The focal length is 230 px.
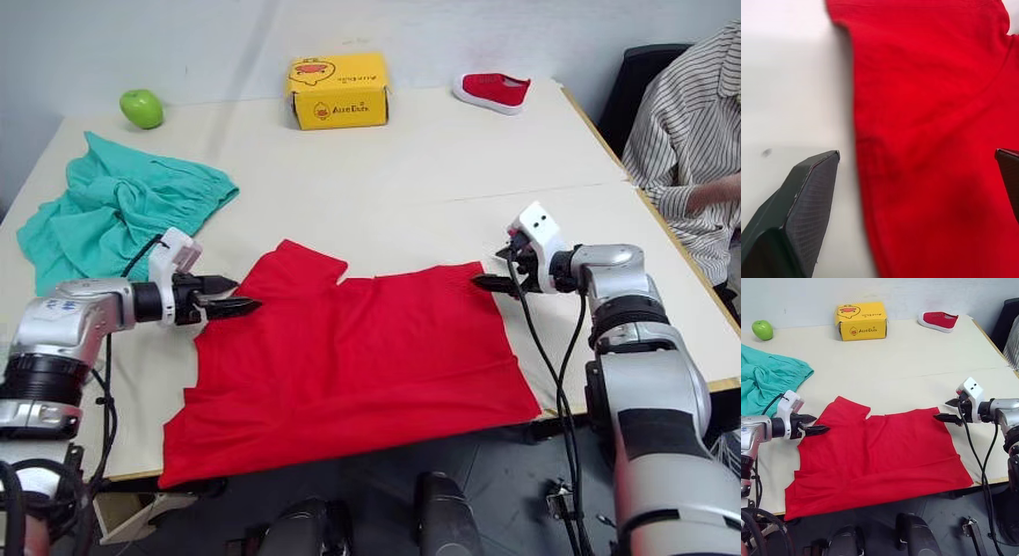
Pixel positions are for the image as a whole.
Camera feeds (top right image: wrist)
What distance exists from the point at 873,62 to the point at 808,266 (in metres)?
0.10

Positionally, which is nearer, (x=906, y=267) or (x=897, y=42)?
(x=906, y=267)

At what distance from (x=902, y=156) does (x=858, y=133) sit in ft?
0.07

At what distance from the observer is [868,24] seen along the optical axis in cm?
13.2

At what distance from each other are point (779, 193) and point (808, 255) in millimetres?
20

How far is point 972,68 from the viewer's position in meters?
0.14

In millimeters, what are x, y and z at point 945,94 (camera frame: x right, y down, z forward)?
(35, -24, 121)

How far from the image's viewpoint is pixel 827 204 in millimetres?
81

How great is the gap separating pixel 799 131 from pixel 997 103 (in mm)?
110

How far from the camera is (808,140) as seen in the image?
0.10 metres

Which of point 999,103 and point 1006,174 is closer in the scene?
point 1006,174

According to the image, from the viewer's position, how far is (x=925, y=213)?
9.0 centimetres

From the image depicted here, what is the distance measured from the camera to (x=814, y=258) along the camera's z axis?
72 millimetres

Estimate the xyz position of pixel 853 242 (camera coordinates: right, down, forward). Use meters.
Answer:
(-0.010, 0.041, 0.091)

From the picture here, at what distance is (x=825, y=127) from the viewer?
10.4 cm

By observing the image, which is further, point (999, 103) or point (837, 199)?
point (999, 103)

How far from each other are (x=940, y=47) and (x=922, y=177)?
0.283ft

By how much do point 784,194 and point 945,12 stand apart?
15.2 centimetres

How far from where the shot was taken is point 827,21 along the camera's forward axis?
131 mm

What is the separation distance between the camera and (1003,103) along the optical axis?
0.13m

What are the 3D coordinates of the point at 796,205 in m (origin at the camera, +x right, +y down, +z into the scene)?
(-0.022, 0.018, 0.062)
